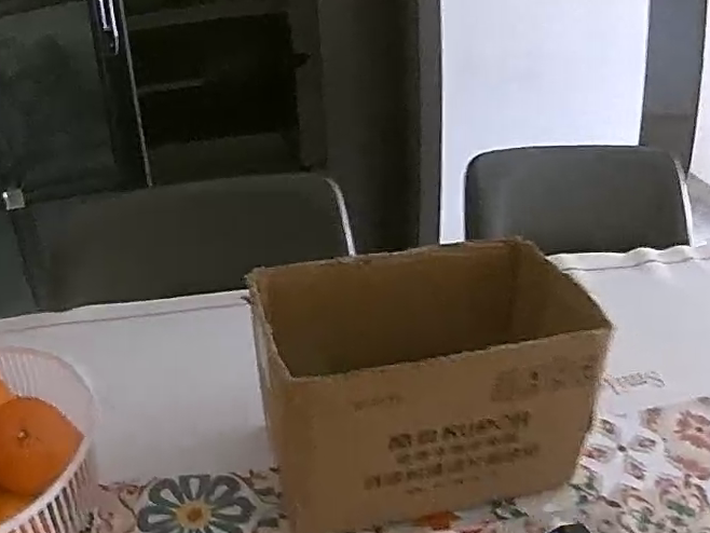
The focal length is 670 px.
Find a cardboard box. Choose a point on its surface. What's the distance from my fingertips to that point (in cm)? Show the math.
Where the fingertips would meet: pixel (257, 515), depth: about 13.1 cm
Cardboard box: pixel (425, 380), depth: about 39.6 cm
Forward = object depth - fingertip depth = 39.6 - 13.1 = 26.5 cm
Right of the fingertips: about 10.2 cm
Down from the fingertips: about -1.2 cm
Straight-line distance = sqrt(forward^2 + right^2 + down^2) = sqrt(26.5^2 + 10.2^2 + (-1.2)^2) = 28.4 cm
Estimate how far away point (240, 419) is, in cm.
59.7
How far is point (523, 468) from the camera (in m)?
0.459
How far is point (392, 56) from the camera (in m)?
1.612
